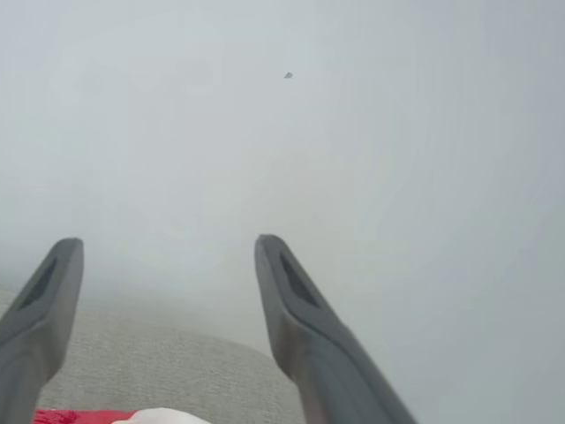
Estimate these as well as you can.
**Question:** Tell me the distance from the viewpoint to pixel (154,310). In cm, please.
**Answer:** 46.8cm

**Question:** What's the depth to pixel (493,42) in cm?
**Answer:** 40.1cm

**Question:** Which is further off, pixel (561,376) or pixel (89,141)?
**Answer:** Pixel (561,376)

**Question:** How far away from the viewer does pixel (191,147) sit in cm?
**Answer:** 38.8cm

**Question:** Which one is deeper in the image, pixel (520,58) or pixel (476,293)?
**Answer:** Pixel (476,293)

